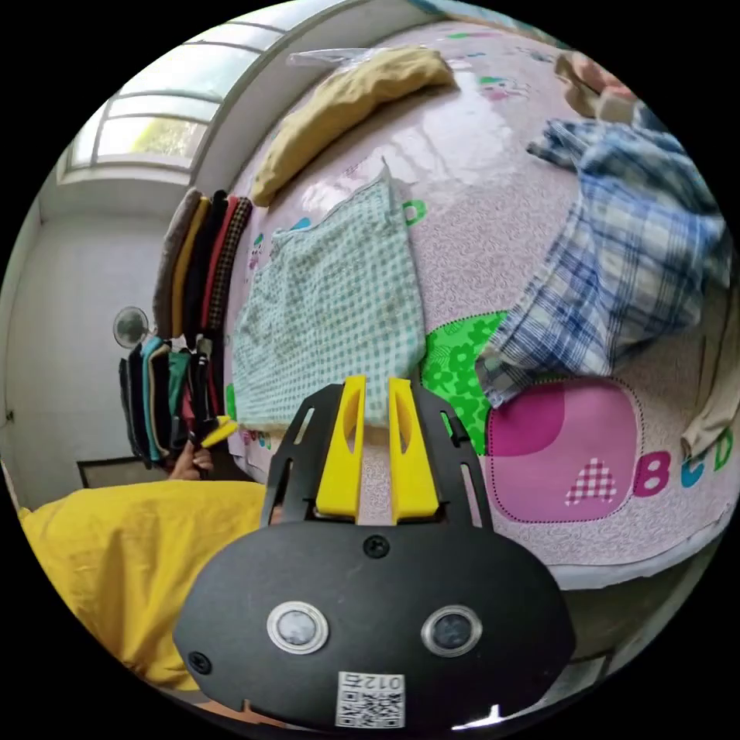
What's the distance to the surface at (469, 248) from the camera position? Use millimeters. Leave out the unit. 186
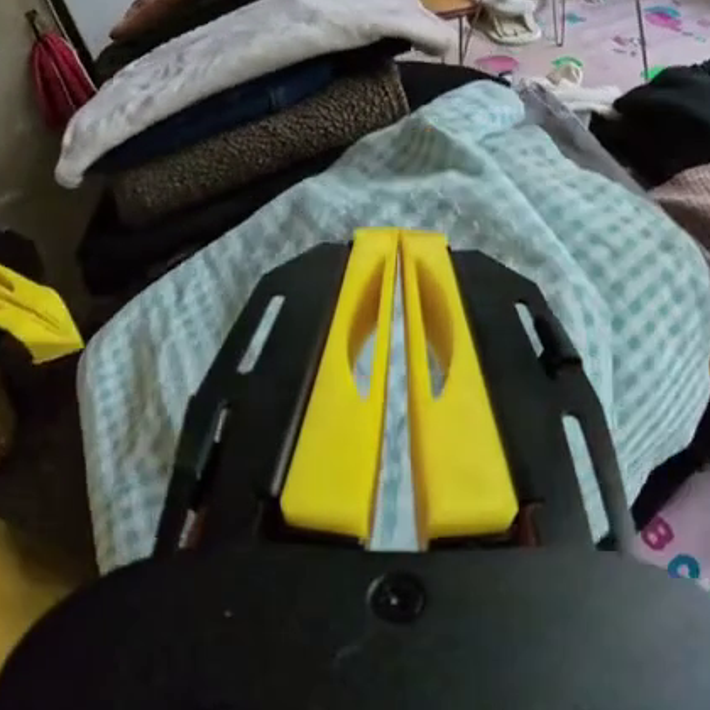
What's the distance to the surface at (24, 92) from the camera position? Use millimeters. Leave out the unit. 1063
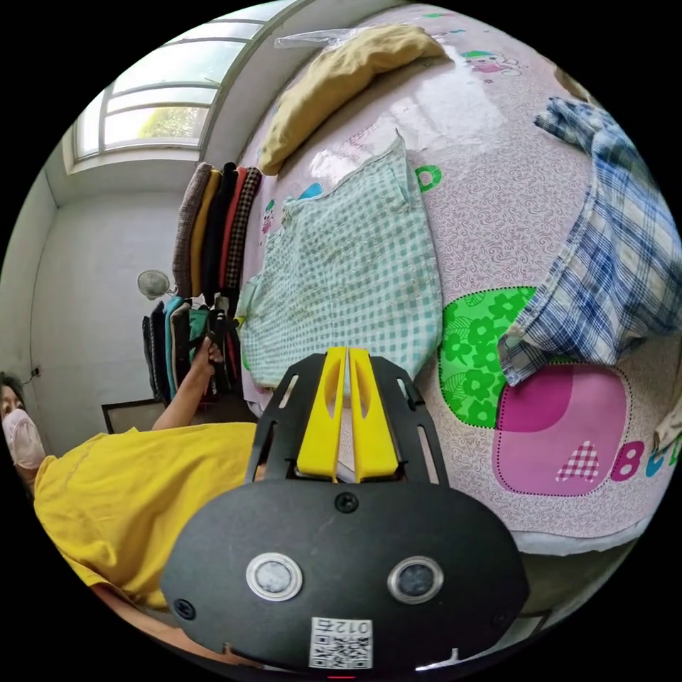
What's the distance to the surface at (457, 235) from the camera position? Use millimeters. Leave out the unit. 167
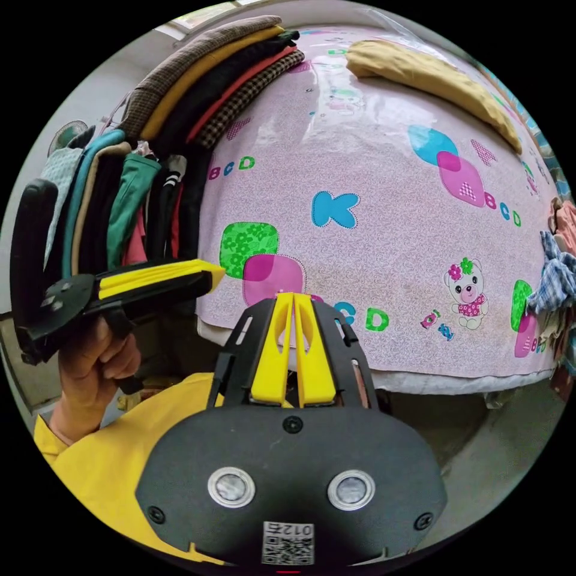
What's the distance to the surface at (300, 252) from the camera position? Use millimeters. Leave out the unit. 316
